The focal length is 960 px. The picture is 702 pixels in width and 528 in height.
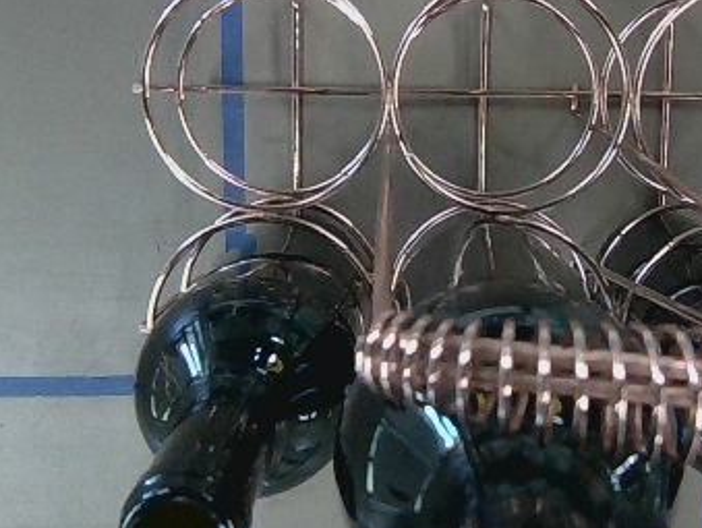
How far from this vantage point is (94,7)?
45.0cm

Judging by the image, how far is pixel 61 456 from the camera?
0.494 m

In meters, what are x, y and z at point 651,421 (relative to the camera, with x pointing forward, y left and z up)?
(0.142, -0.045, -0.024)

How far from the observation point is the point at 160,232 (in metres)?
0.469

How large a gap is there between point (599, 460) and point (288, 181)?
0.326m

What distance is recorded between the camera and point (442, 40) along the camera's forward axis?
0.441 meters

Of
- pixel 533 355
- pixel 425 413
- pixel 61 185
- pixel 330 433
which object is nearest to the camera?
pixel 533 355

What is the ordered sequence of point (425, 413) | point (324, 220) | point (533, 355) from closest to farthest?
point (533, 355) < point (425, 413) < point (324, 220)

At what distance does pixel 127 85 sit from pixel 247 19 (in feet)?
0.210

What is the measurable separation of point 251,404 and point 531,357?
13.6cm

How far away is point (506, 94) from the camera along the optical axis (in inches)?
17.33

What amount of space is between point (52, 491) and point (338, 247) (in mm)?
207

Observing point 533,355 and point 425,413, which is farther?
point 425,413

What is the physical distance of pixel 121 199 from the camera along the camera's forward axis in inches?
18.39

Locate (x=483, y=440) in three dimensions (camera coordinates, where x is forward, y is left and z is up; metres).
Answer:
(0.155, -0.022, -0.029)

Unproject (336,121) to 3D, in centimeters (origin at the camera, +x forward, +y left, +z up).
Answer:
(45.2, 0.7, 6.7)

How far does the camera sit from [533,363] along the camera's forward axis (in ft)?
0.464

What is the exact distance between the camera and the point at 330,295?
0.325 metres

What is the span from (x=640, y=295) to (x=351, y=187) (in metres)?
0.167

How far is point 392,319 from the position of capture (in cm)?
14.9

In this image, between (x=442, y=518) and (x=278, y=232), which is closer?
(x=442, y=518)

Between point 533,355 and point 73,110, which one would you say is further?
point 73,110

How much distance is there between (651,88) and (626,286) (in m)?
0.133
